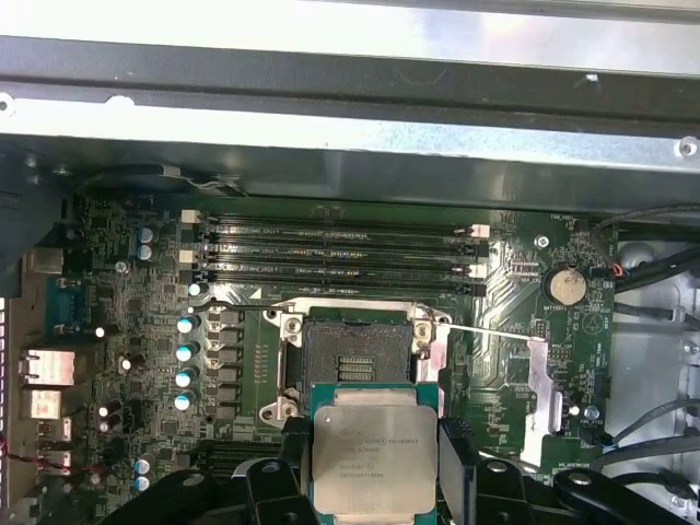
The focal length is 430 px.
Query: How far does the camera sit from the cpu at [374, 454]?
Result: 14.3 cm
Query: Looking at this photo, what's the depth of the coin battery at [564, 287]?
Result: 23.6 cm
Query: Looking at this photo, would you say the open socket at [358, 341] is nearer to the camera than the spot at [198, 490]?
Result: No
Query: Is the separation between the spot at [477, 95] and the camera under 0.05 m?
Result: No
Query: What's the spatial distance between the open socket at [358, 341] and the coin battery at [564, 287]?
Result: 11.7 cm
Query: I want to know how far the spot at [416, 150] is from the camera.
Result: 8.8 cm
